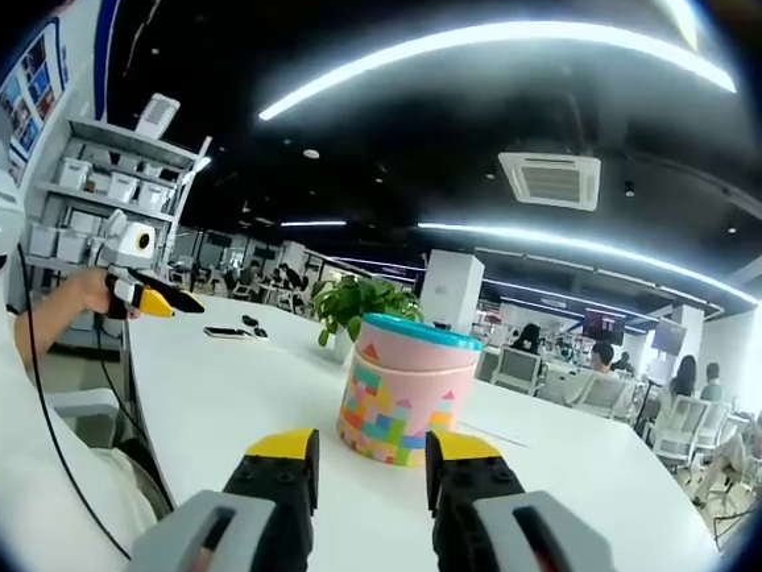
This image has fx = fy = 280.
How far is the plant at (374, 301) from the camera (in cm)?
89.7
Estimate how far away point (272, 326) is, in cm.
126.3
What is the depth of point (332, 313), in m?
0.851
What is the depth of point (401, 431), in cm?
35.3
